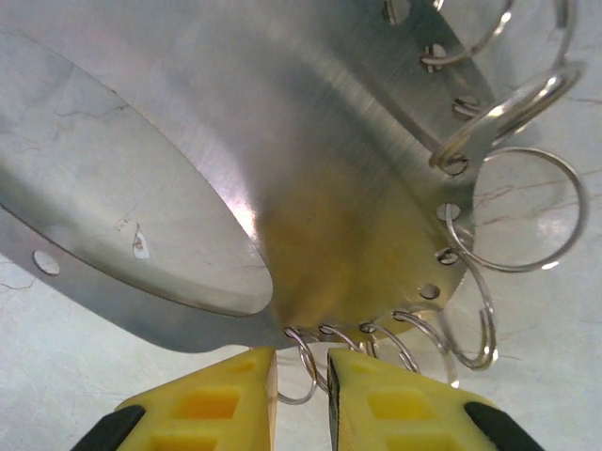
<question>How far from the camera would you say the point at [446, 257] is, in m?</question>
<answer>Around 0.08 m.</answer>
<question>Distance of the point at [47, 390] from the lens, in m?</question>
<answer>Around 0.16 m.</answer>
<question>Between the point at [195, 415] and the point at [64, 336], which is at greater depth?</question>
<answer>The point at [64, 336].</answer>
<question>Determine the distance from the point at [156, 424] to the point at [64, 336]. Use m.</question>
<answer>Around 0.10 m.</answer>
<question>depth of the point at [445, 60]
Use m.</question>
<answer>Around 0.06 m.</answer>
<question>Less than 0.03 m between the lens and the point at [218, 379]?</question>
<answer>No.</answer>
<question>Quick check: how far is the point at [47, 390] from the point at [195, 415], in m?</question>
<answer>Around 0.13 m.</answer>
